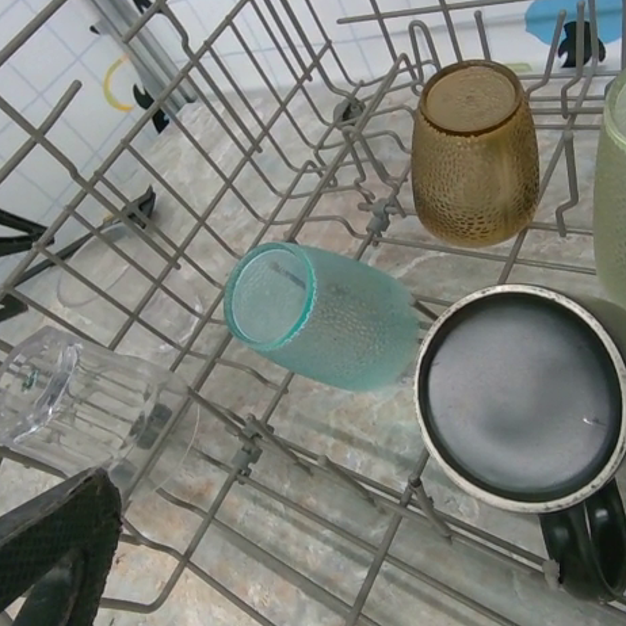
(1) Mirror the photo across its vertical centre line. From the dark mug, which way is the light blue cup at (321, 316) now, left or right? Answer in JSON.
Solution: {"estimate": "right"}
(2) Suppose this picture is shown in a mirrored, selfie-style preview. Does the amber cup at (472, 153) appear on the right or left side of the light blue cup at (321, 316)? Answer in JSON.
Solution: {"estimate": "left"}
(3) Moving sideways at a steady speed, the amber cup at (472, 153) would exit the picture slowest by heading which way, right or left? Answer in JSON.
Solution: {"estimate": "left"}
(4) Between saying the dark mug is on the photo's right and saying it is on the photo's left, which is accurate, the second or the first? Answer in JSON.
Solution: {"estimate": "the first"}
